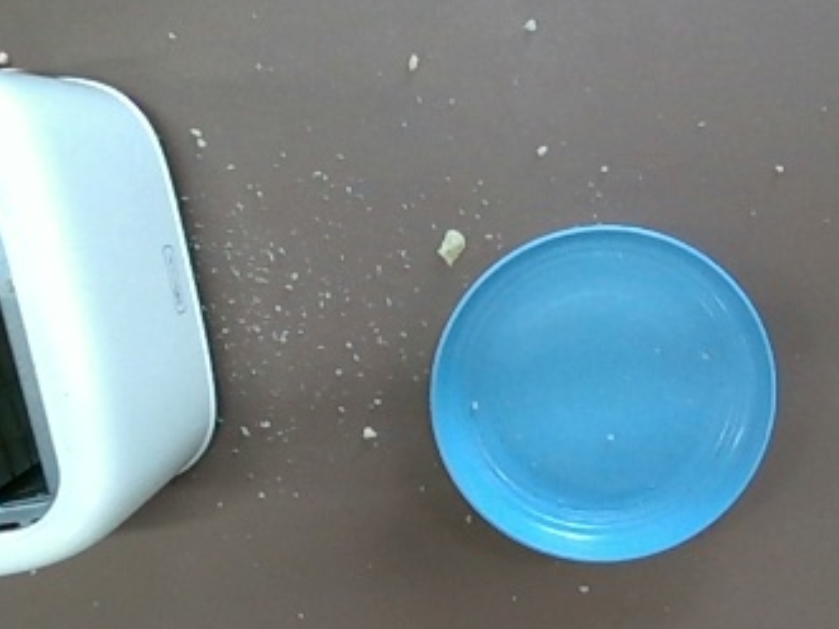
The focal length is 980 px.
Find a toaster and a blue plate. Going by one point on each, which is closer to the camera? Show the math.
Toaster: at (11, 193), depth ≈ 40.1 cm
Blue plate: at (605, 370), depth ≈ 57.5 cm
Compare the depths: 40.1 < 57.5
Closer: toaster
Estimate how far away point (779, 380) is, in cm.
58.6
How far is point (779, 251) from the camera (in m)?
0.572
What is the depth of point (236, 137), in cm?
55.3
